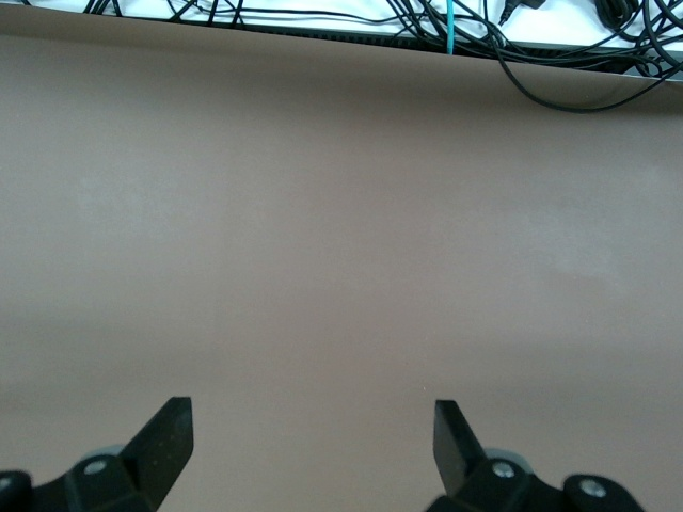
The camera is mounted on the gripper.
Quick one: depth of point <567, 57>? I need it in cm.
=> 58.6 centimeters
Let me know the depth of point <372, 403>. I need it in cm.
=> 57.5 centimeters
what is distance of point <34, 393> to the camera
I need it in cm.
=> 56.5 centimeters
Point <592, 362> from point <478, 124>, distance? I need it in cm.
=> 37.4 centimeters
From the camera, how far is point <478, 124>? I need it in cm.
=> 57.9 centimeters
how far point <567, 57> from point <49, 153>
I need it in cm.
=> 74.2 centimeters
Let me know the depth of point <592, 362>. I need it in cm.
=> 58.1 centimeters
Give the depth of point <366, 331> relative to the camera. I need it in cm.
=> 57.5 centimeters
